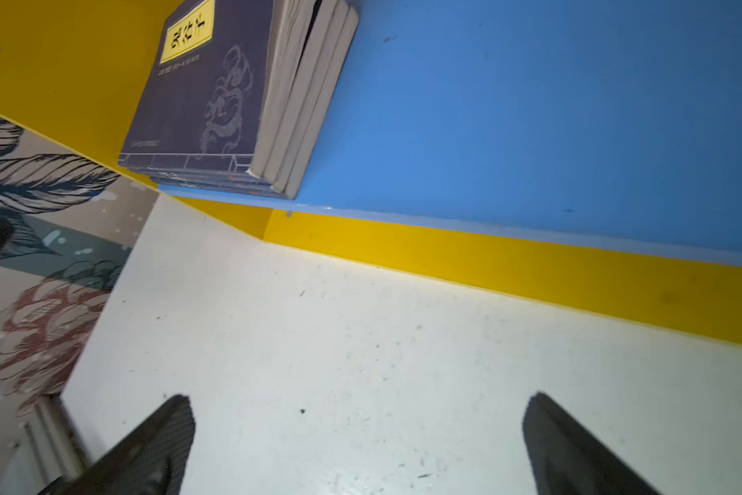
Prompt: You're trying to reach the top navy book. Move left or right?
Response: Left

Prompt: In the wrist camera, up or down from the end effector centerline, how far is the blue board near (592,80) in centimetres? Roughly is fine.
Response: 7 cm up

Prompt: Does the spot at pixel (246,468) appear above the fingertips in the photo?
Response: No

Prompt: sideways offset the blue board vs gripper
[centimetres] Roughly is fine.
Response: 9 cm right

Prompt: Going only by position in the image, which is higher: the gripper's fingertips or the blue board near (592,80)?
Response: The blue board near (592,80)

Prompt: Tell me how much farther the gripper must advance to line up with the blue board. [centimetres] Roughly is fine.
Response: 8 cm

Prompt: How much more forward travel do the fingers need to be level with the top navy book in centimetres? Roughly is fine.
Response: 16 cm

